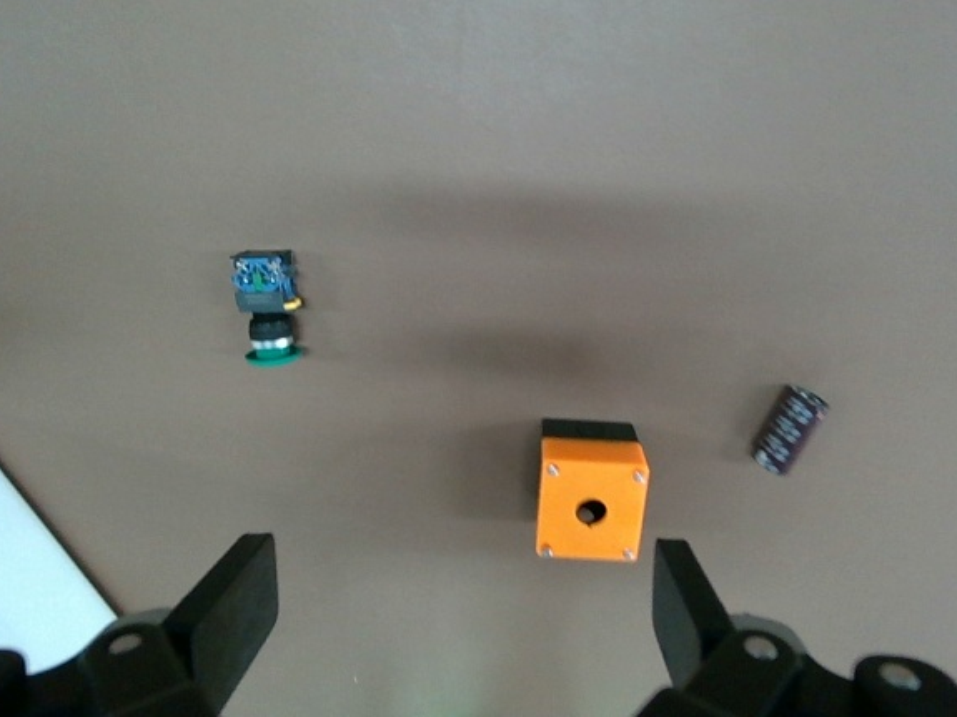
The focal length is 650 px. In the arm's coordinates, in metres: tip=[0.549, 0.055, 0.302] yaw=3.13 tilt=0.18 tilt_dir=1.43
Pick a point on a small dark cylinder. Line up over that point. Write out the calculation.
Small dark cylinder: at (799, 410)
Where the gripper would land: (503, 280)
Offset right in the image ≈ 0.212 m
Offset up in the image ≈ -0.092 m
Image right, in the arm's axes = (cos(yaw), sin(yaw)) = (cos(3.13), sin(3.13)) = (-1.000, 0.012)
Image up, in the arm's axes = (-sin(yaw), cos(yaw)) = (-0.012, -1.000)
Move = offset right * image right + offset up * image up = 0.212 * (-1.000, 0.012) + (-0.092) * (-0.012, -1.000) = (-0.211, 0.095) m
New position = tip + move = (0.549, 0.055) + (-0.211, 0.095) = (0.338, 0.150) m
Length of the move = sqrt((-0.211)^2 + 0.095^2) = 0.231 m
Lined up to begin with (within 0.02 m)? 0.231 >= 0.02, so no
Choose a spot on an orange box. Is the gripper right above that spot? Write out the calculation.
Orange box: at (596, 471)
Where the gripper would land: (503, 280)
Offset right in the image ≈ 0.063 m
Offset up in the image ≈ -0.120 m
Image right, in the arm's axes = (cos(yaw), sin(yaw)) = (cos(3.13), sin(3.13)) = (-1.000, 0.012)
Image up, in the arm's axes = (-sin(yaw), cos(yaw)) = (-0.012, -1.000)
Move = offset right * image right + offset up * image up = 0.063 * (-1.000, 0.012) + (-0.120) * (-0.012, -1.000) = (-0.062, 0.121) m
New position = tip + move = (0.549, 0.055) + (-0.062, 0.121) = (0.487, 0.176) m
Length of the move = sqrt((-0.062)^2 + 0.121^2) = 0.136 m
Lined up (within 0.02 m)? 0.136 >= 0.02, so no
